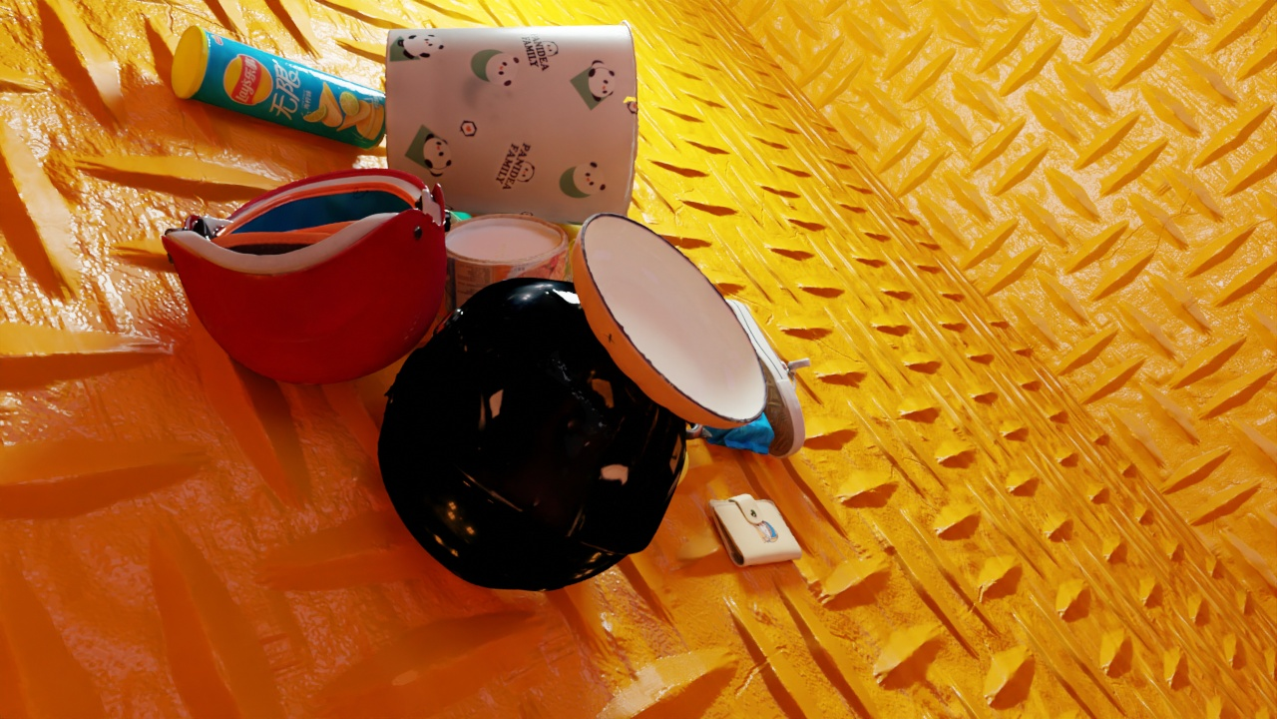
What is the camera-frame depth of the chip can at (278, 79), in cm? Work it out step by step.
Opposite edges: (174, 56), (384, 131)
Physical span across the view ~ 23.5 cm
Span in pixels = sqrt((384 - 174)**2 + (131 - 56)**2) = 223 px
Focal length ~ 920 px
Distance from the camera = focal length * physical span / span in pixels = 920 * 23.5 / 223 = 97.0 cm
